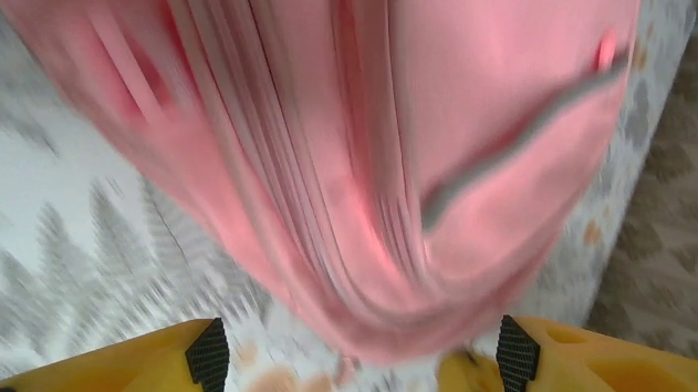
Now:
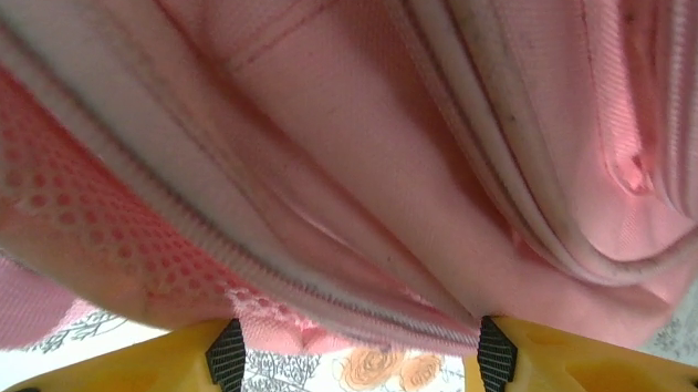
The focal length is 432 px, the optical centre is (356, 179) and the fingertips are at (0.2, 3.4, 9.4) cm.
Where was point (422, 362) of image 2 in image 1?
[313, 387]
